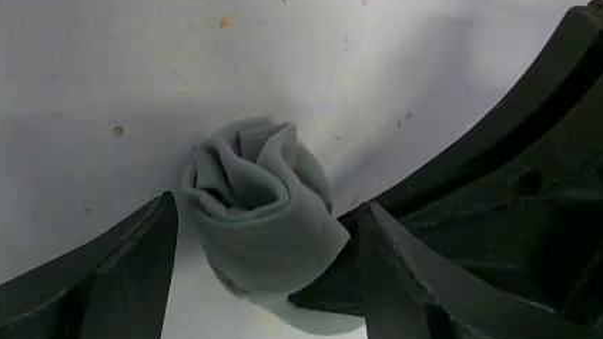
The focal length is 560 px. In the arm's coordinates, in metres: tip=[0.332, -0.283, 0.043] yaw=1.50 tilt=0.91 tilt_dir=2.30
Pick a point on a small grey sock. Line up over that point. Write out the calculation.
Small grey sock: pixel (254, 185)
Where the gripper would land: (241, 200)
Gap right in the image ~ 0.005 m
Gap up in the image ~ 0.002 m
Image right, in the arm's axes = (cos(yaw), sin(yaw)) = (cos(1.50), sin(1.50)) = (0.071, 0.997)
Image up, in the arm's axes = (-sin(yaw), cos(yaw)) = (-0.997, 0.071)
Move = gap right * image right + gap up * image up = 0.005 * (0.071, 0.997) + 0.002 * (-0.997, 0.071) = (-0.002, 0.005) m
Goal = tip + move = (0.332, -0.283) + (-0.002, 0.005) = (0.330, -0.278) m
Distance to move = sqrt((-0.002)**2 + 0.005**2) = 0.005 m
Lined up to begin with (within 0.02 m)? 0.005 < 0.02, so yes
